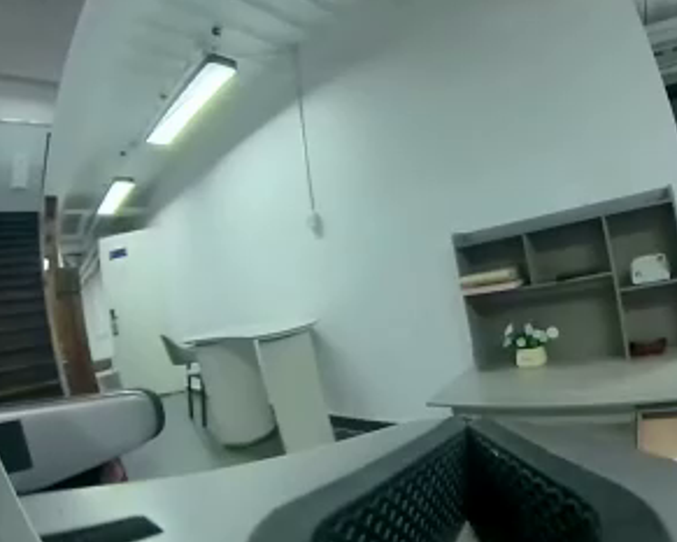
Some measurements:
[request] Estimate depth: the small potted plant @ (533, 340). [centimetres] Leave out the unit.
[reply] 116
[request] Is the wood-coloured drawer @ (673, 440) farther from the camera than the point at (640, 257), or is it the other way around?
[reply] point at (640, 257)
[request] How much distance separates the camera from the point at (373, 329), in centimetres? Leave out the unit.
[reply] 185
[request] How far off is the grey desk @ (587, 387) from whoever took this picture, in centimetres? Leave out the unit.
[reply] 85
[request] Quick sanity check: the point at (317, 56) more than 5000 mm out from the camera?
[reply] No
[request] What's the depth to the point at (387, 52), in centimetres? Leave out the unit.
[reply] 163
